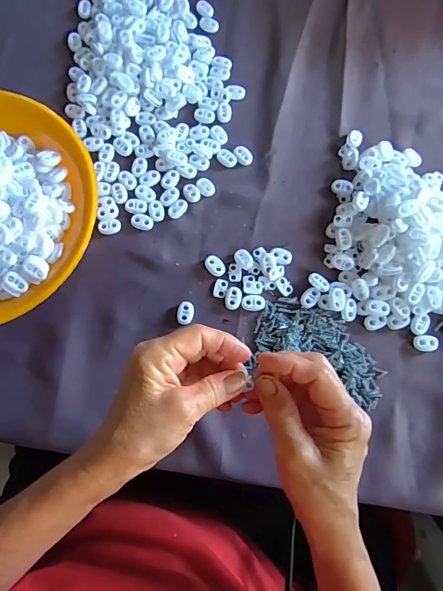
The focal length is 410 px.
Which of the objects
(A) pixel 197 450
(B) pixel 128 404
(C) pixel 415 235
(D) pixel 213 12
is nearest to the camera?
(B) pixel 128 404

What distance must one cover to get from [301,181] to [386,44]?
0.21 m

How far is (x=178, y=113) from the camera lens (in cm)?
45.4

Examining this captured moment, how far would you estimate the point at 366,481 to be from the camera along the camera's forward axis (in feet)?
1.18

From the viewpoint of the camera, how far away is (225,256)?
1.354ft

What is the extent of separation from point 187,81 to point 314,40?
0.16 m

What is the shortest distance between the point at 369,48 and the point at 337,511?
0.50m

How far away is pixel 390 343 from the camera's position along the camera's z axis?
0.40 m

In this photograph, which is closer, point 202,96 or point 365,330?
point 365,330

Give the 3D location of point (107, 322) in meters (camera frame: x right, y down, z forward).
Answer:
(-0.111, 0.027, 0.385)

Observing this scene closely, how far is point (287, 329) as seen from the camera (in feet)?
1.29

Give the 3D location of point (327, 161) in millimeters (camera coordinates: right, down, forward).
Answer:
(112, -142, 452)

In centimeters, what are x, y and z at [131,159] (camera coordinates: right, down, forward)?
(-9.7, -14.3, 43.4)

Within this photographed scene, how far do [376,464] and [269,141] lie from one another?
34.0 cm

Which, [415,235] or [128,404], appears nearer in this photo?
[128,404]

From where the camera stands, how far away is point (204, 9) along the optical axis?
1.620 ft

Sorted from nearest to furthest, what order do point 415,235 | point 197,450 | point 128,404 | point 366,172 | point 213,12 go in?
point 128,404 < point 197,450 < point 415,235 < point 366,172 < point 213,12

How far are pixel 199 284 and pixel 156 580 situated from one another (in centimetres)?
25.3

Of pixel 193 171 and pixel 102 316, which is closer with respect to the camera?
pixel 102 316

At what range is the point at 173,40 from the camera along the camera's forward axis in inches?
18.46

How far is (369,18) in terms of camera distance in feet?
1.69

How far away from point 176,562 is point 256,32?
0.56 meters

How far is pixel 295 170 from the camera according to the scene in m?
0.45
